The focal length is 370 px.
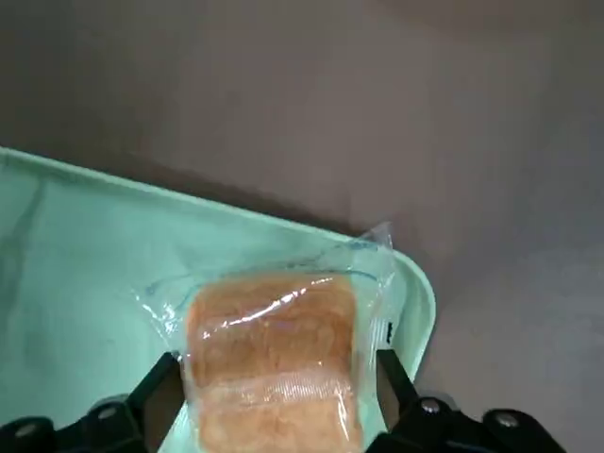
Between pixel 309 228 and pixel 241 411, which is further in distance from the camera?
pixel 309 228

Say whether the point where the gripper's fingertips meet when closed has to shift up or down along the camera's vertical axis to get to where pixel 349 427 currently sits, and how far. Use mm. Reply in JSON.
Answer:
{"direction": "down", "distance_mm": 32}

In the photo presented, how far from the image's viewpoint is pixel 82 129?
0.612ft

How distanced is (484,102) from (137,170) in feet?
0.571

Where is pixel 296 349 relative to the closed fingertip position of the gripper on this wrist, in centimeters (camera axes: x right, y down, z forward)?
(0.6, -0.2, 0.2)

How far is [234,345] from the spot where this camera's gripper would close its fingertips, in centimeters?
2.1

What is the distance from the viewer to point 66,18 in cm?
17.6

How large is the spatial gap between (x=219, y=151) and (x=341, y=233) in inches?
2.92

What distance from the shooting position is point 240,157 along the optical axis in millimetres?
183

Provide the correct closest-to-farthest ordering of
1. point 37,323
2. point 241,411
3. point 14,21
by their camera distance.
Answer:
1. point 241,411
2. point 14,21
3. point 37,323

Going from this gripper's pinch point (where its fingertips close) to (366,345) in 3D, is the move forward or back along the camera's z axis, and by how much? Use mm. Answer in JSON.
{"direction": "forward", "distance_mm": 29}

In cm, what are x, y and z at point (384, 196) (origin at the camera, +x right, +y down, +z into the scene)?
(4.0, -1.6, 18.2)

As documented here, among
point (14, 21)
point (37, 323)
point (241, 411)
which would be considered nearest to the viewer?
point (241, 411)

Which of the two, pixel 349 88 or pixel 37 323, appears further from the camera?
pixel 37 323

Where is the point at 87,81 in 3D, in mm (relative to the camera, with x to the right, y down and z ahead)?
(-108, -74, 182)

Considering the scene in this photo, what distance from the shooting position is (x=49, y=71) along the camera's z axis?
0.597ft

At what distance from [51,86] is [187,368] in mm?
156

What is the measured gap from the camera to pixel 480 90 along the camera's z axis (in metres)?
0.169

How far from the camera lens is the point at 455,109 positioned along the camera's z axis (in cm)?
17.1

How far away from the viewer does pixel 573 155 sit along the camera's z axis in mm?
171

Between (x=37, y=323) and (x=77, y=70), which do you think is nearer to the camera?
(x=77, y=70)

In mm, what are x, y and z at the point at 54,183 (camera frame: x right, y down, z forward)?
(-132, -24, 192)

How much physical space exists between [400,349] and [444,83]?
0.441ft

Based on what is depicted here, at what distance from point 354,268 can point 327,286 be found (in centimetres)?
2.4

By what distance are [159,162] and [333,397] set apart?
141 millimetres

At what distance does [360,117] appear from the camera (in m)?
0.175

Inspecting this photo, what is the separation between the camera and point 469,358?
195mm
